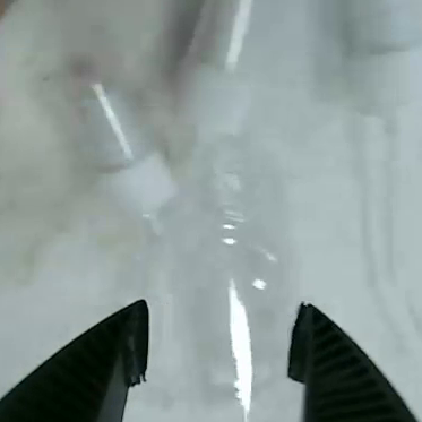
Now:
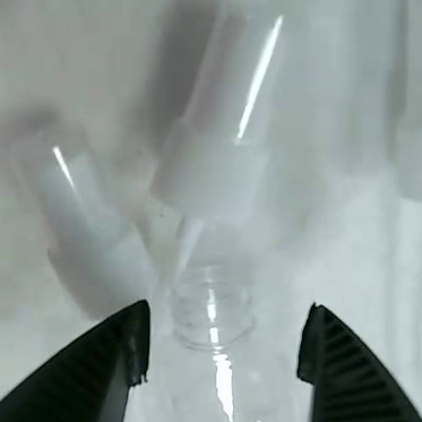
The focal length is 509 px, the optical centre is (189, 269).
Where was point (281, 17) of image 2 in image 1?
out of view
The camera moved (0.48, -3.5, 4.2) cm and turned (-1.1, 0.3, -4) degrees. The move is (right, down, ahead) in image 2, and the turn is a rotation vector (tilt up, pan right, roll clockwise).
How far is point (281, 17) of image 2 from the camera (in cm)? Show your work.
In image 1: out of view, so can't triangulate
Estimated depth ≈ 11.4 cm
